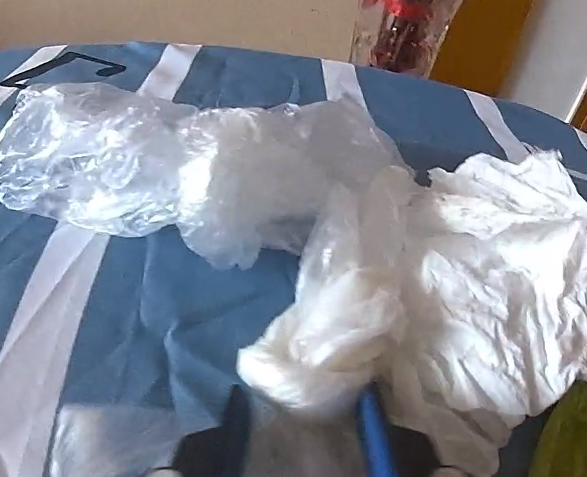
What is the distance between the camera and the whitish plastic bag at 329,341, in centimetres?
11.2 centimetres.
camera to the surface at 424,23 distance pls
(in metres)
0.394 metres.
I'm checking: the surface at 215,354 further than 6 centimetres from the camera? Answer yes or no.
Yes.
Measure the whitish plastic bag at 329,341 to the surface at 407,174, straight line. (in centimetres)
9.3 centimetres.
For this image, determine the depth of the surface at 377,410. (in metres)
0.099 metres.
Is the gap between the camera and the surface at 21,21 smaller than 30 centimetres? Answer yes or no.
No.
